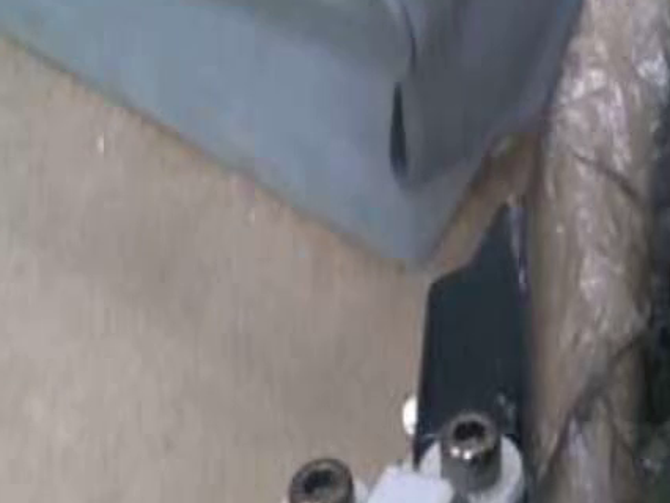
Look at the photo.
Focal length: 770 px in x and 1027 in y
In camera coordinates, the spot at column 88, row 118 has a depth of 62.7 centimeters.
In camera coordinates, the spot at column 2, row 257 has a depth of 56.6 centimeters.
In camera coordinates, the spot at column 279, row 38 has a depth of 43.5 centimeters.
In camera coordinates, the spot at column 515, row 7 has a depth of 33.0 centimeters.
